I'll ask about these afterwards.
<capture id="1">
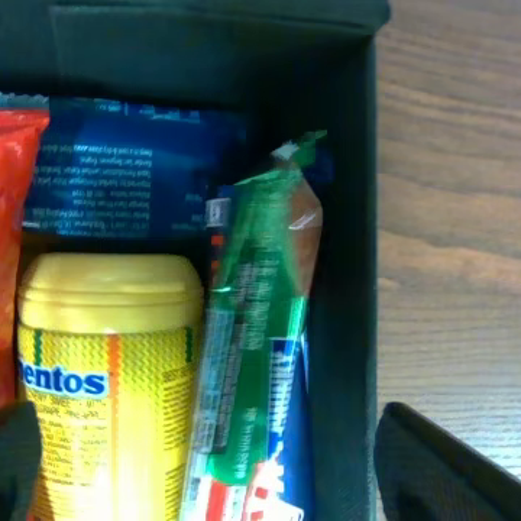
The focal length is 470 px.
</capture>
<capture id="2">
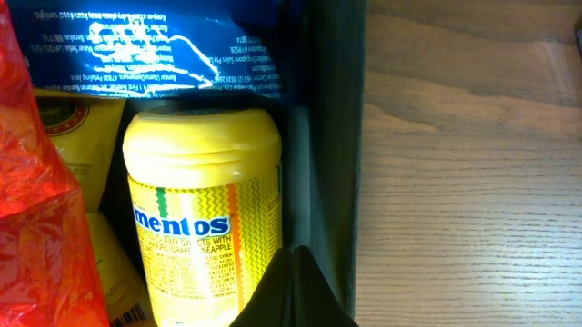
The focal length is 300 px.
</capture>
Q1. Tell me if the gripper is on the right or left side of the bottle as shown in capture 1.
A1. Right

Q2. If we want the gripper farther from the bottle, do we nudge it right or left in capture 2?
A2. Right

